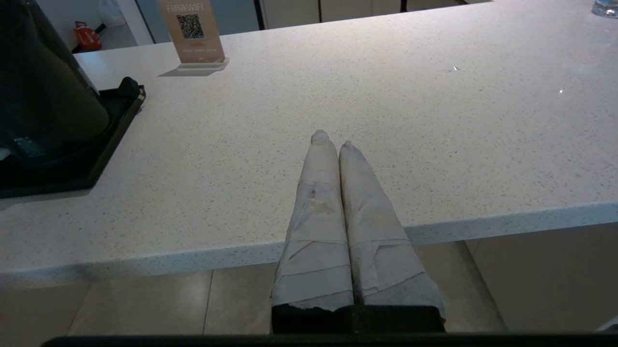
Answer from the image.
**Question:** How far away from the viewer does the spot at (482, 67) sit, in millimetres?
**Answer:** 523

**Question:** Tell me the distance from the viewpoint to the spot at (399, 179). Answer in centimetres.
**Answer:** 36.5

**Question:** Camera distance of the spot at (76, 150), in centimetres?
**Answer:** 42.6

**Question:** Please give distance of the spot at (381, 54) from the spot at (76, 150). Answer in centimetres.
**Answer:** 52.7

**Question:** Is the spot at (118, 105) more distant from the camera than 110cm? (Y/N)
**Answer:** N

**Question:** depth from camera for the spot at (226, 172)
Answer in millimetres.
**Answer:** 400

